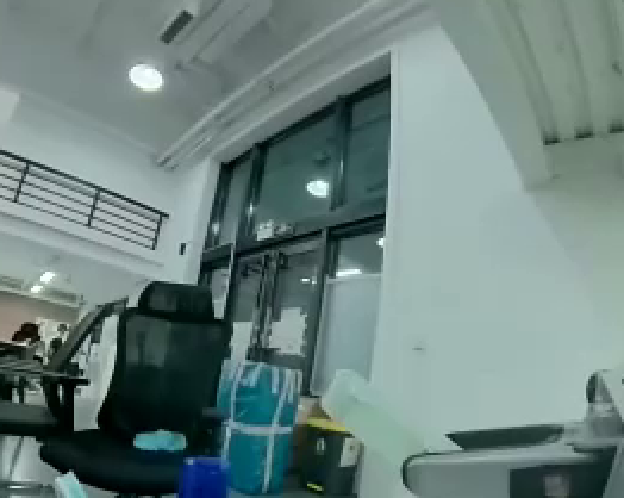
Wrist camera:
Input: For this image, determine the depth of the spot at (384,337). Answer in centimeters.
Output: The depth is 272.6 centimeters.
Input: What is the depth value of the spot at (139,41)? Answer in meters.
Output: Approximately 4.584 meters.
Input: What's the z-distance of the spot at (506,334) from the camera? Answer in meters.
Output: Depth: 2.184 meters.
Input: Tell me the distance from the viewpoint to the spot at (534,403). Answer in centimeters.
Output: Approximately 190.4 centimeters.
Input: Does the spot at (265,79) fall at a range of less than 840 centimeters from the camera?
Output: yes
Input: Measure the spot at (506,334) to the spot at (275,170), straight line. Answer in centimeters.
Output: Around 383.0 centimeters.
